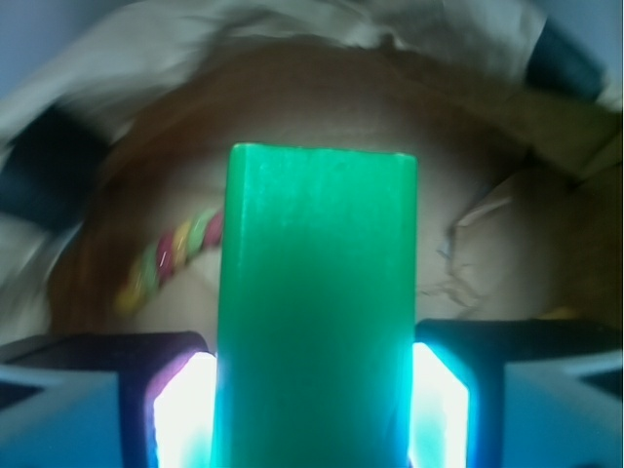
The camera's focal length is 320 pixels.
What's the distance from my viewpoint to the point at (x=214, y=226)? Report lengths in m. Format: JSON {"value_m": 0.171}
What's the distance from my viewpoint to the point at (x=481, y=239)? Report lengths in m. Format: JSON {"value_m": 0.178}
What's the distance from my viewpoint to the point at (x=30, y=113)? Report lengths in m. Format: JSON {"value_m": 0.084}
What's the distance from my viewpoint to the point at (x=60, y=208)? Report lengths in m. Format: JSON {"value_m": 0.090}
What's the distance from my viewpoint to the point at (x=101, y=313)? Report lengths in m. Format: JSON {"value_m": 0.176}
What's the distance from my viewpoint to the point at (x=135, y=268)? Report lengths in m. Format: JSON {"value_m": 0.176}
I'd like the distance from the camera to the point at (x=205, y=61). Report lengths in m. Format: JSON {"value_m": 0.101}
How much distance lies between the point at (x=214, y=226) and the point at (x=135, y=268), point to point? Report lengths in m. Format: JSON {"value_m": 0.051}
